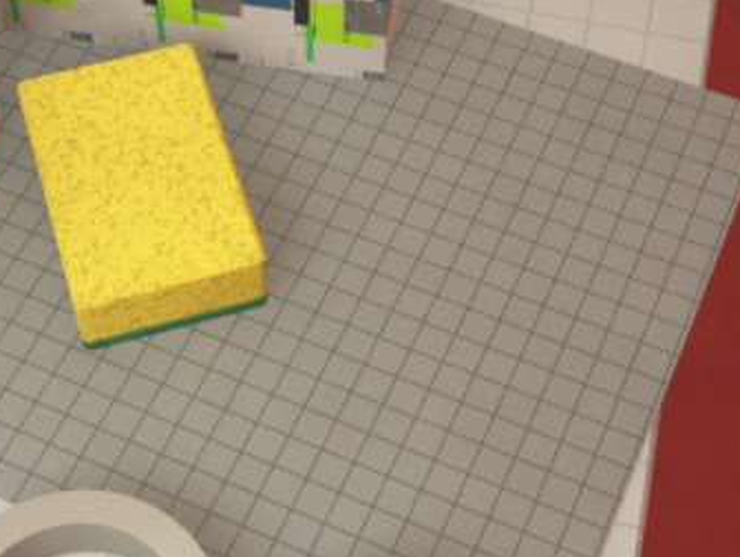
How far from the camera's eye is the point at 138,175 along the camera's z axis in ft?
2.274

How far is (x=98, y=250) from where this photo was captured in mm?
673

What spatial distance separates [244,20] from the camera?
0.745 metres

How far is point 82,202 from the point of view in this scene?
68.5 centimetres

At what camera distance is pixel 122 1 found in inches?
29.38
